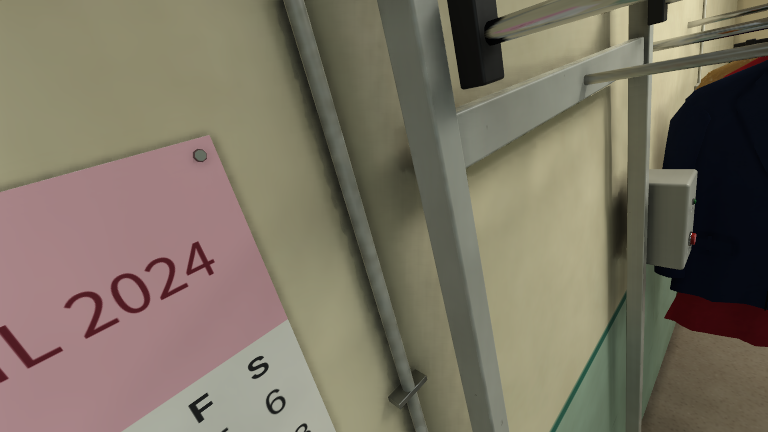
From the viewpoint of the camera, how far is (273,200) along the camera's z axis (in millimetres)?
294

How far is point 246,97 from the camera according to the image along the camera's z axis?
10.64 inches

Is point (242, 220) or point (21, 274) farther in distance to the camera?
point (242, 220)

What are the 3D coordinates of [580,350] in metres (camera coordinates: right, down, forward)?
(0.525, 0.359, 0.909)

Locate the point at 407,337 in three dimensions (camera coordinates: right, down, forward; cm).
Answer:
(3.0, 15.4, 43.2)

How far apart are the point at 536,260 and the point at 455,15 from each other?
0.51 meters

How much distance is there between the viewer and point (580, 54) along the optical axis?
70.2cm

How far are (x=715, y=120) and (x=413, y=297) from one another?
1.07 m

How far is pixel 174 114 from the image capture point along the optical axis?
0.24 metres

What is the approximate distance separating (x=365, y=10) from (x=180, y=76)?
190 millimetres

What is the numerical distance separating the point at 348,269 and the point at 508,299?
369 millimetres

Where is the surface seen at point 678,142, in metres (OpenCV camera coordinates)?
(0.872, -0.218, 1.008)

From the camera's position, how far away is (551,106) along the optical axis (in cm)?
47.9

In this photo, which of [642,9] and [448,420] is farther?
[642,9]

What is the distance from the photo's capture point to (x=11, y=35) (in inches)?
7.29

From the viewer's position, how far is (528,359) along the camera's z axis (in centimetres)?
68.9

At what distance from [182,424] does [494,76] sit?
0.38 metres

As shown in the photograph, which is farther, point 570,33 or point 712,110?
point 712,110

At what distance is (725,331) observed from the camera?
126.5 centimetres

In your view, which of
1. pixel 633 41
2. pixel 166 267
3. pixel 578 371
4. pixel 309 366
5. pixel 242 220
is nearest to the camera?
pixel 166 267

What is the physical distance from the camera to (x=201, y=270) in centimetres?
25.8

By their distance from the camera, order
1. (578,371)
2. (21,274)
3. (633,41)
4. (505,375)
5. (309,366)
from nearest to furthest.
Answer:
(21,274) < (309,366) < (505,375) < (633,41) < (578,371)

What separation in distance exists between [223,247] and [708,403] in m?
2.39
